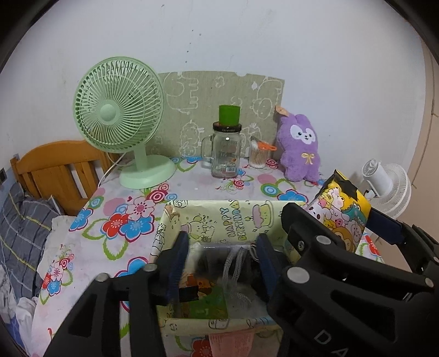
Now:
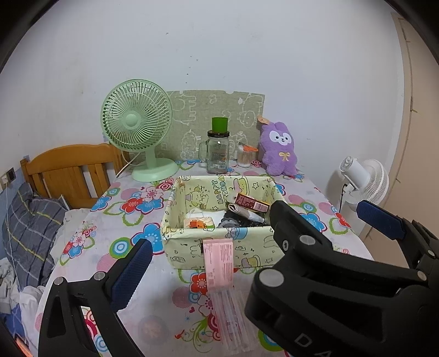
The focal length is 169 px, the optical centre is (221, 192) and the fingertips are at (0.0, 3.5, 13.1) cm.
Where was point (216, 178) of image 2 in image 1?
[227, 204]
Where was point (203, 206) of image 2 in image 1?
[207, 239]
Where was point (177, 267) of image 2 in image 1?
[174, 334]
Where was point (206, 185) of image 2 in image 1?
[211, 214]
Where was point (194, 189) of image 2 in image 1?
[193, 218]
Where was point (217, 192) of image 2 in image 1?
[228, 223]
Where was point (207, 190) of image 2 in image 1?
[212, 221]
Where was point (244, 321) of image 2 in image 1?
out of view
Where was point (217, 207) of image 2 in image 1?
[226, 240]
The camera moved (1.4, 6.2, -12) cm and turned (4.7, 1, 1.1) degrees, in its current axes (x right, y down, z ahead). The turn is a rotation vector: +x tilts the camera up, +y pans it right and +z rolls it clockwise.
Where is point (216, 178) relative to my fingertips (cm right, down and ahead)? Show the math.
Match in image 1: (227, 204)
Lens distortion: small
With the camera's turn undone = (227, 204) rotated by (-4.7, -1, -1.1) degrees = (224, 218)
Shift in y = 218 − 178 = 40 px
Pixels from centre = 218 − 192 = 26 px
Depth = (focal length × move down − pixels from centre × move ahead) / shift = (169 × 6.2 − 26 × (-12)) / 40 = (1047.8 − (-312)) / 40 = 1359.8 / 40 = 34.0 cm
Right of the camera = (x − centre x) × depth / focal length = (216 − 221) × 34.0 / 169 = -1.0 cm
Down from the camera = (y − centre y) × depth / focal length = (178 − 192) × 34.0 / 169 = -2.8 cm
From the fingertips = (right, down, depth) − fingertips = (-1.0, -2.8, 34.0) − (0.0, 3.5, 13.1) = (-1.0, -6.3, 20.9) cm
Between the fingers? no
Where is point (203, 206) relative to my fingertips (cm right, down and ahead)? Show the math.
Match in image 1: (207, 239)
Lens distortion: small
With the camera's turn undone = (207, 239) rotated by (-4.7, -1, -1.1) degrees = (205, 255)
Shift in y = 255 − 206 = 49 px
Pixels from centre = 255 − 192 = 63 px
Depth = (focal length × move down − pixels from centre × move ahead) / shift = (169 × 6.2 − 63 × (-12)) / 49 = (1047.8 − (-756)) / 49 = 1803.8 / 49 = 36.8 cm
Right of the camera = (x − centre x) × depth / focal length = (203 − 221) × 36.8 / 169 = -3.9 cm
Down from the camera = (y − centre y) × depth / focal length = (206 − 192) × 36.8 / 169 = 3.0 cm
From the fingertips = (right, down, depth) − fingertips = (-3.9, 3.0, 36.8) − (0.0, 3.5, 13.1) = (-3.9, -0.5, 23.7) cm
Between the fingers? no
